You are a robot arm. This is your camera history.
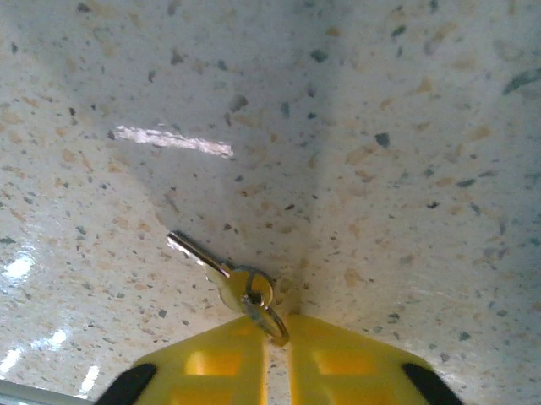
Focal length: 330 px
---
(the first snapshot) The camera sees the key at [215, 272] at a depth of 3.3 inches.
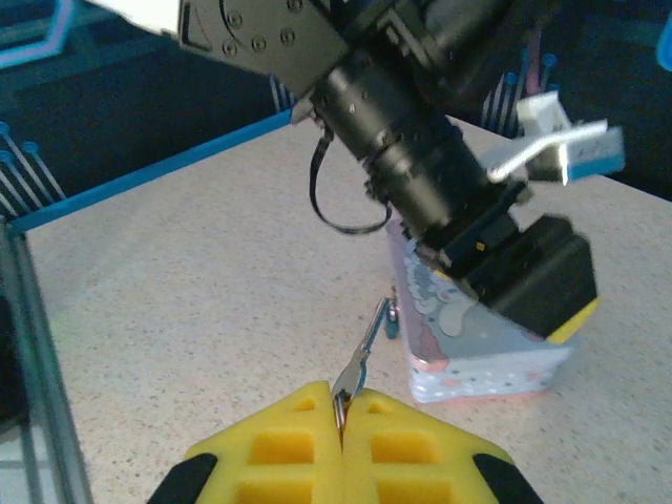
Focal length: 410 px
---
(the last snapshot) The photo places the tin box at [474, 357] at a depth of 12.0 inches.
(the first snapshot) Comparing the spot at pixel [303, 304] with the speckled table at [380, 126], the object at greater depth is the spot at pixel [303, 304].
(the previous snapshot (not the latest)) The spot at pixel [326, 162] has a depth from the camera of 2.4 inches.
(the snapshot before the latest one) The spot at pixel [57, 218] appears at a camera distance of 3.3 inches.
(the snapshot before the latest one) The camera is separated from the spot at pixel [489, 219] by 2.5 inches.
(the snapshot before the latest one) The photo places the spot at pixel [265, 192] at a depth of 2.7 inches.
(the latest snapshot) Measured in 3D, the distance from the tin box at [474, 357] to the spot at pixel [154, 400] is 11.6 inches.
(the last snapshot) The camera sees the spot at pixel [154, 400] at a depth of 15.3 inches.
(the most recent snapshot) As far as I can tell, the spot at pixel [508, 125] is 27.2 inches from the camera.
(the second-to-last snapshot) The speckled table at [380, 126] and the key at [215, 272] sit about 2.0 inches from each other.
